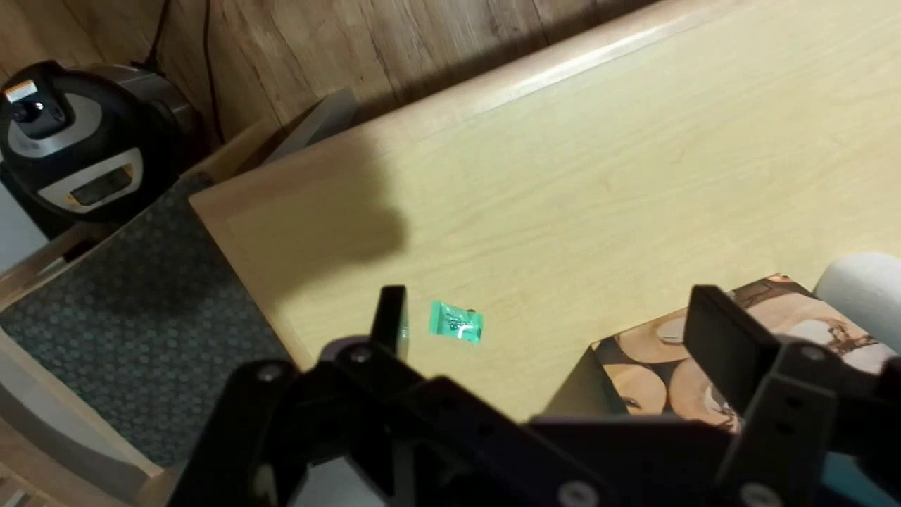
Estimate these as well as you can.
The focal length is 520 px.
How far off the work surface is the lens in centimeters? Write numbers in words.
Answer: forty-four centimetres
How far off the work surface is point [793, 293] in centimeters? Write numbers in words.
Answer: four centimetres
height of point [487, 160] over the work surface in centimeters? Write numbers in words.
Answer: zero centimetres
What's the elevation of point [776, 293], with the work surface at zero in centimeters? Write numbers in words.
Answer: three centimetres
